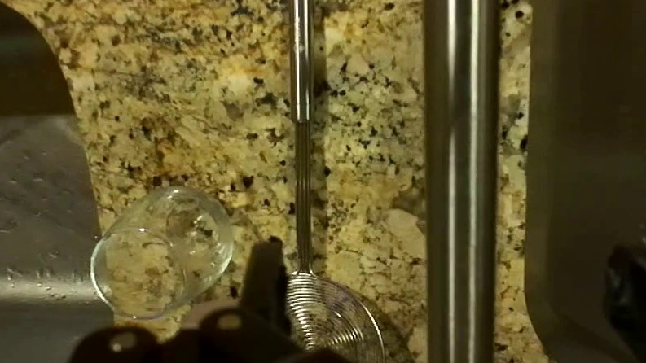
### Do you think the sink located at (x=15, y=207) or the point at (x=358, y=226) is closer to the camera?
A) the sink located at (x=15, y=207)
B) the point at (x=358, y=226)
B) the point at (x=358, y=226)

